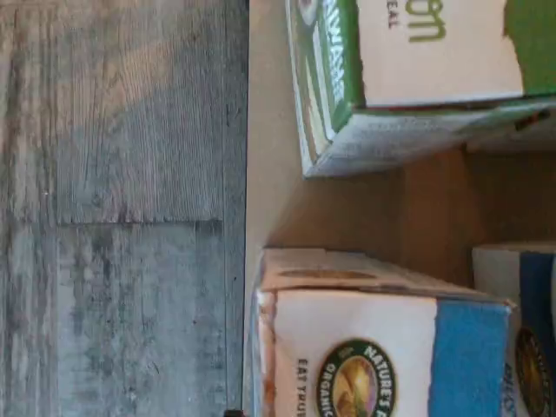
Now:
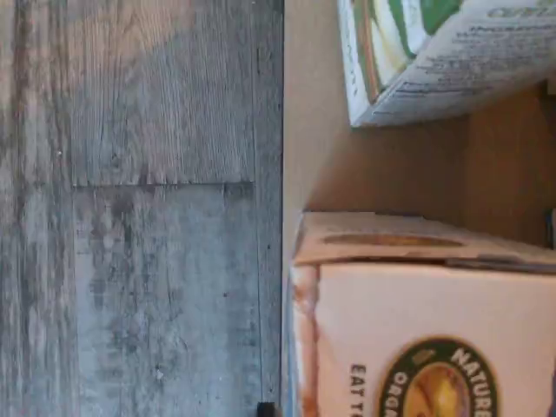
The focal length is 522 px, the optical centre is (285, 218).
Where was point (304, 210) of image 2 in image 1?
[265, 247]
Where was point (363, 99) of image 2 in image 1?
[308, 158]
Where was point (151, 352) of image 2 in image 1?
[125, 375]
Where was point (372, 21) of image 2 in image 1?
[309, 107]
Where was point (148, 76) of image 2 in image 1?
[129, 126]
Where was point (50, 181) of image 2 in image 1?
[37, 218]
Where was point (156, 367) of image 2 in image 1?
[130, 390]
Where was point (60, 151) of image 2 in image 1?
[47, 192]
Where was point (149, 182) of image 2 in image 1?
[128, 220]
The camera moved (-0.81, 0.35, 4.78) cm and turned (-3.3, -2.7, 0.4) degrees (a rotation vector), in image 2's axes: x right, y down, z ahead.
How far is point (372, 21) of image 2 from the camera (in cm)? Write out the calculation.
Match in image 1: (309, 107)
Lens distortion: small
Without the rotation = (309, 107) rotated by (3.3, 2.7, -0.4) degrees = (333, 74)
Parallax in y = 74 - 21 = 53 px
Pixels from centre = 74 - 218 = -144 px
Depth = (focal length · move down - pixels from centre · move ahead) / parallax = (522 · 0.35 - (-144) · 4.78) / 53 = (182.7 - (-688.32)) / 53 = 871.02 / 53 = 16.4 cm
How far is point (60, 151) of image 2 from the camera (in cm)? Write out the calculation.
Match in image 1: (47, 192)
Lens distortion: small
Without the rotation = (47, 192) rotated by (3.3, 2.7, -0.4) degrees = (75, 164)
Parallax in x = 75 - 60 = 15 px
Pixels from centre = 75 - 285 = -210 px
Depth = (focal length · move right - pixels from centre · move ahead) / parallax = (522 · (-0.81) - (-210) · 4.78) / 15 = (-422.82 - (-1003.8)) / 15 = 580.98 / 15 = 38.7 cm
